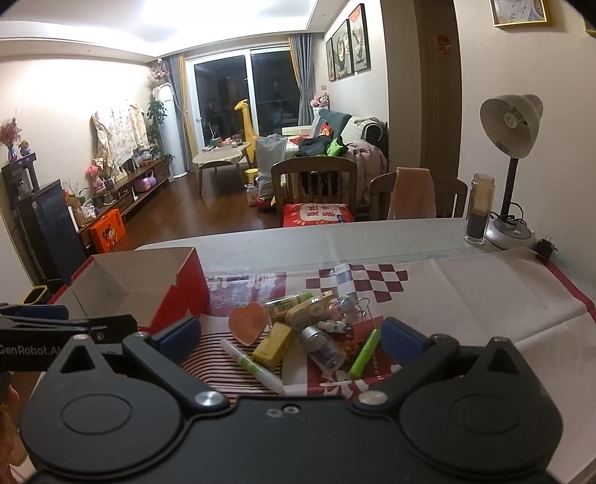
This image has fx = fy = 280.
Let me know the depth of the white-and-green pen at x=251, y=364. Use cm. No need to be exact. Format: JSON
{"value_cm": 36}
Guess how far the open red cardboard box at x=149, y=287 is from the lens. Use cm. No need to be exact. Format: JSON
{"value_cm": 55}
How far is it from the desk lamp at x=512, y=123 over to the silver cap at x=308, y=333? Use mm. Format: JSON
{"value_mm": 601}
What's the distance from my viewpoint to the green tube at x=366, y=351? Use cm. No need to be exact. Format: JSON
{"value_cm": 37}
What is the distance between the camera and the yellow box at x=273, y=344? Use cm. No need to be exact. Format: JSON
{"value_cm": 39}
